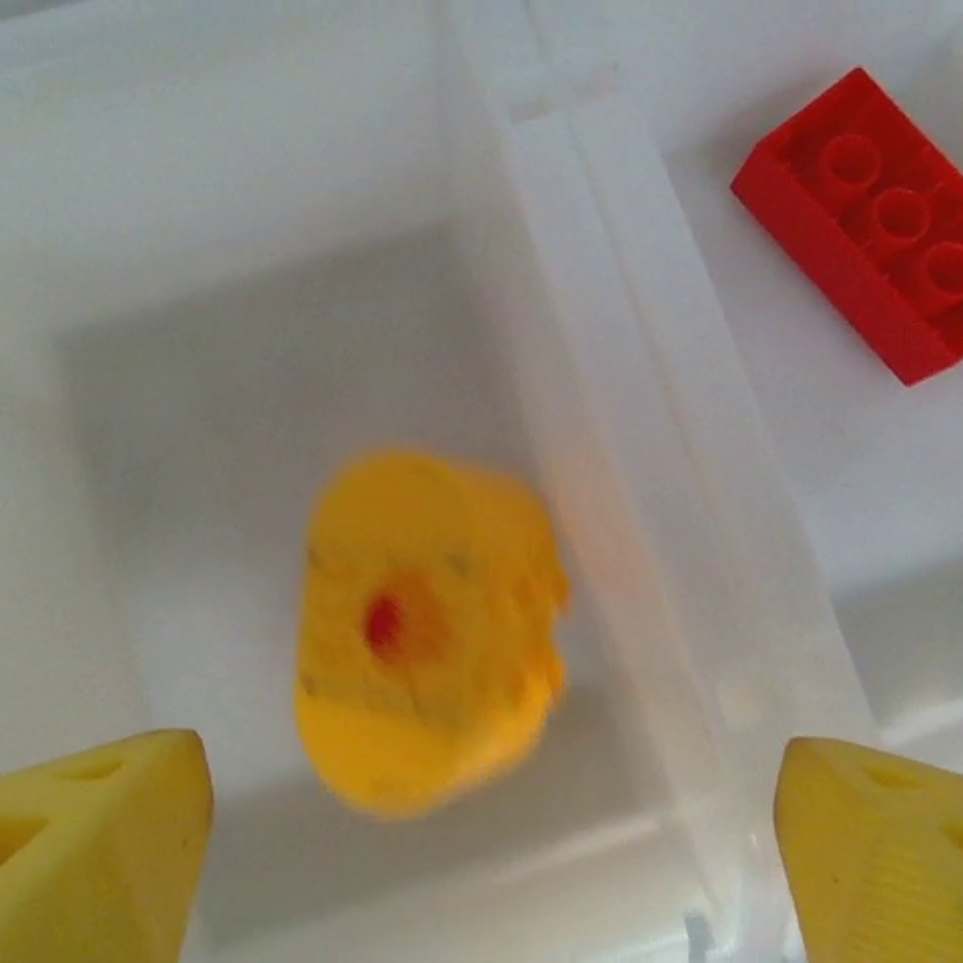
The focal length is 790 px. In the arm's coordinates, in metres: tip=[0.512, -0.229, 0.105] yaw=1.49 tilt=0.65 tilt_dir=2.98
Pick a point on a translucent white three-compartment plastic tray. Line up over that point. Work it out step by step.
Translucent white three-compartment plastic tray: at (661, 502)
Spot straight below the gripper: (477, 732)
Error right in the image ≈ 0.022 m
Error up in the image ≈ 0.034 m
Image right, in the arm's axes = (cos(yaw), sin(yaw)) = (cos(1.49), sin(1.49)) = (0.081, 0.997)
Image up, in the arm's axes = (-sin(yaw), cos(yaw)) = (-0.997, 0.081)
Move = error right * image right + error up * image up = 0.022 * (0.081, 0.997) + 0.034 * (-0.997, 0.081) = (-0.032, 0.025) m
Target = tip + move = (0.512, -0.229) + (-0.032, 0.025) = (0.480, -0.204) m
Distance to move = sqrt((-0.032)^2 + 0.025^2) = 0.041 m
Already lined up (within 0.02 m)? 0.041 >= 0.02, so no
